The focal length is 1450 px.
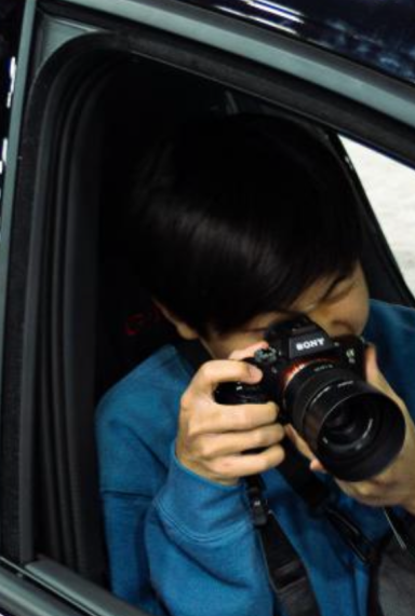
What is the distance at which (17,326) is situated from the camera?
1045 millimetres

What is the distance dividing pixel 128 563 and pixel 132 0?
17.8 inches

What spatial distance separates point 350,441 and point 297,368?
0.07 m

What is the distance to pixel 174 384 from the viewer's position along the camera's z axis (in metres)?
1.23

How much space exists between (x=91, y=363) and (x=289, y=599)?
0.24 metres

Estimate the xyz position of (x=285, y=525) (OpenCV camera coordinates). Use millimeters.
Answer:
(64, 179, 1187)

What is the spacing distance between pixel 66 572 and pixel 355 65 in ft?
1.47

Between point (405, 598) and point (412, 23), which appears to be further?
point (405, 598)

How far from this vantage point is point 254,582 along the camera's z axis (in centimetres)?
111

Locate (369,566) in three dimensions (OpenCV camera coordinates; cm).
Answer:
(13, 21, 116)

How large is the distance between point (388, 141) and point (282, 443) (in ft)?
1.18

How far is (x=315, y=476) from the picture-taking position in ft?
3.90

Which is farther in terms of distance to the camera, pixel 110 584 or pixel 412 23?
pixel 110 584

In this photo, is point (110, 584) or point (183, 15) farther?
point (110, 584)

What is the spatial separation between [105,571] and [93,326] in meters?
0.20

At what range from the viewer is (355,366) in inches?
41.2

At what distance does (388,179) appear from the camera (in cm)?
478

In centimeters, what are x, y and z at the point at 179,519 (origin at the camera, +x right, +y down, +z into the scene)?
(-2, 16, 110)

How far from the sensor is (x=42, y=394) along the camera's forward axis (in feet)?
3.51

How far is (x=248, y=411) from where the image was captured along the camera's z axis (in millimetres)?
1036

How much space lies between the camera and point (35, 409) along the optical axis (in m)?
1.07
